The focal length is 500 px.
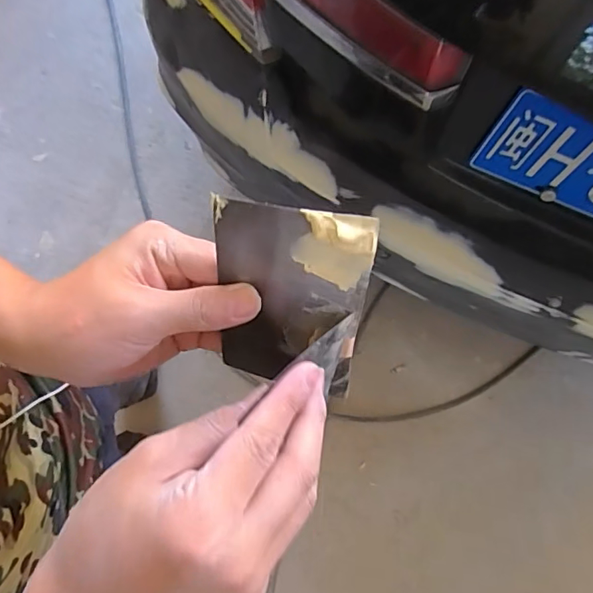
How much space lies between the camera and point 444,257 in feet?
2.625

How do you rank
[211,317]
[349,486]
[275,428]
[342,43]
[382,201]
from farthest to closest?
1. [349,486]
2. [382,201]
3. [342,43]
4. [211,317]
5. [275,428]

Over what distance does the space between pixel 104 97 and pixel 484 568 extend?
1644mm

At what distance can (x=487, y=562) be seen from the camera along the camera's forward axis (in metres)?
1.315

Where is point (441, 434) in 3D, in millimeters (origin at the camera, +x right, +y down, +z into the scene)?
(389, 371, 1338)

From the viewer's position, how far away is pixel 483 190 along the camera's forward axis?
2.282 feet

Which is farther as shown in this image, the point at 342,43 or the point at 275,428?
the point at 342,43

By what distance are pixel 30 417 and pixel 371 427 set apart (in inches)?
41.20

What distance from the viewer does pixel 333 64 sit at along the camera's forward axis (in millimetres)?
782

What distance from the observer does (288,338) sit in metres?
0.269

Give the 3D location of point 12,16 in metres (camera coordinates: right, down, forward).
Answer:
(-0.803, -0.792, 1.408)

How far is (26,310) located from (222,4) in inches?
23.26

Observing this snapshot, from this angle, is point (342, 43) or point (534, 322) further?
point (534, 322)

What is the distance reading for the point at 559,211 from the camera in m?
0.686

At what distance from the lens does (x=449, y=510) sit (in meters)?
1.310

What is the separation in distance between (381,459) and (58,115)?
1287 millimetres

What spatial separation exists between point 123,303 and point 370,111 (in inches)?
28.94

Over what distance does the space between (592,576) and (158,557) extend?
63.14 inches

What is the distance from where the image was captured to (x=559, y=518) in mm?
1390

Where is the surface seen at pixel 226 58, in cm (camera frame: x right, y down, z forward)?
(-10.1, -34.1, 71.4)

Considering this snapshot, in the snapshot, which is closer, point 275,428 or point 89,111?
point 275,428

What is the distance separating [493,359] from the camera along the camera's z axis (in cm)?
137.8

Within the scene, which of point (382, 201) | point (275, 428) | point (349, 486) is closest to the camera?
point (275, 428)
